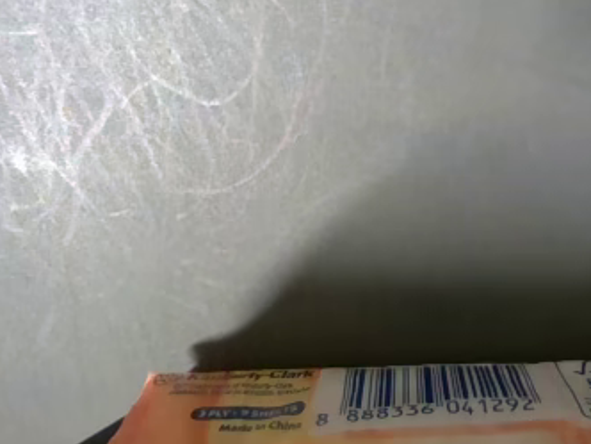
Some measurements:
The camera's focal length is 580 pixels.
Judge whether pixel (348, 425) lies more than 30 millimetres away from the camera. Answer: yes
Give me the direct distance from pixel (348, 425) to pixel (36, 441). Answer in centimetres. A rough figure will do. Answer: approx 6 centimetres
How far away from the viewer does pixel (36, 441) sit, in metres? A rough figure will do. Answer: Looks like 0.11 metres.
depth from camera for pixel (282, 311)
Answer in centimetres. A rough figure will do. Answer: The camera is 9 centimetres from pixel (282, 311).
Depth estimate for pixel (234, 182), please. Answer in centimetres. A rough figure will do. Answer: About 8 centimetres from the camera.
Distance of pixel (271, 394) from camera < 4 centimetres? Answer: no
